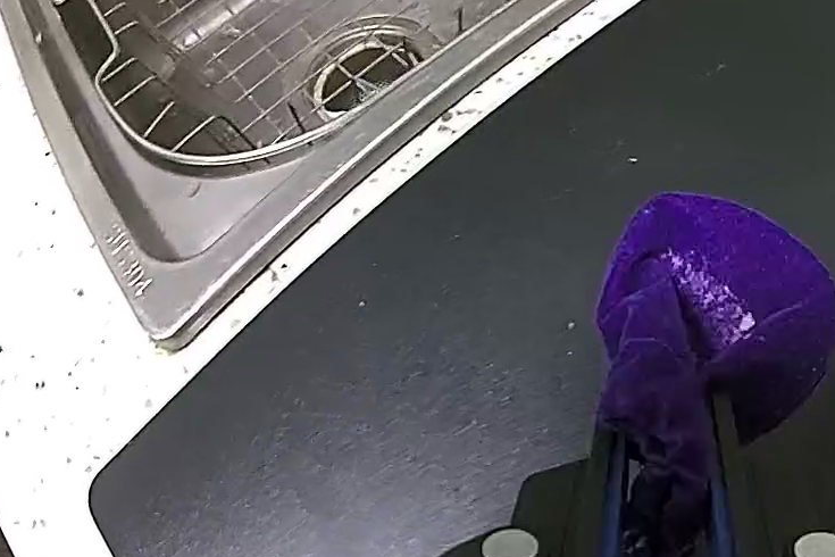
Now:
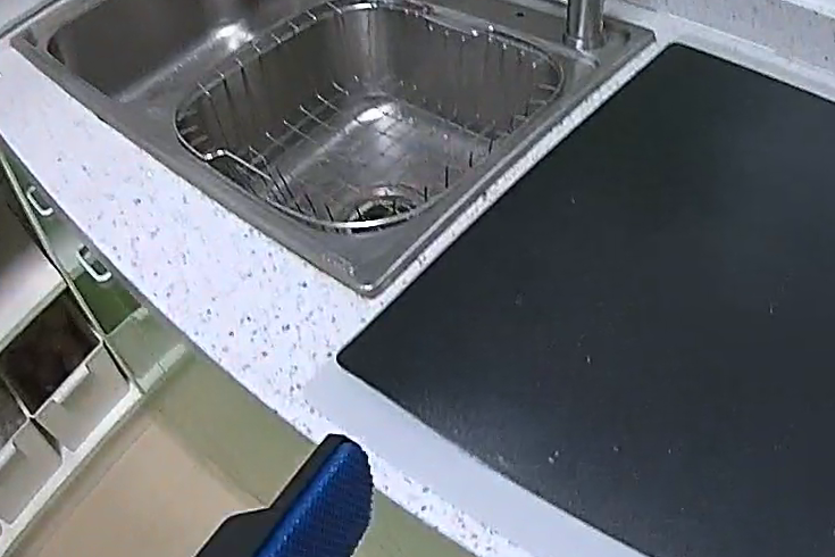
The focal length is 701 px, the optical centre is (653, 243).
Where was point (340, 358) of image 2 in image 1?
[94, 486]
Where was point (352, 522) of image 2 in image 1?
on the gripper
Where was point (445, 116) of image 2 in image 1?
out of view
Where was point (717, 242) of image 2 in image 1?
out of view
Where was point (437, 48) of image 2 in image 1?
out of view
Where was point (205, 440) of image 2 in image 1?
hidden
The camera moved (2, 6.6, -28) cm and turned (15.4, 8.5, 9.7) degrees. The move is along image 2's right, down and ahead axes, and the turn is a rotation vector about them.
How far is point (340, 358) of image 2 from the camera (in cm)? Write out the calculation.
In image 1: (94, 486)
Lens distortion: too large to triangulate
Depth ≈ 37.5 cm
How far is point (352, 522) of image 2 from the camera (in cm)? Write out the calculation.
In image 1: it moves with the camera, so can't triangulate
Depth ≈ 9.8 cm
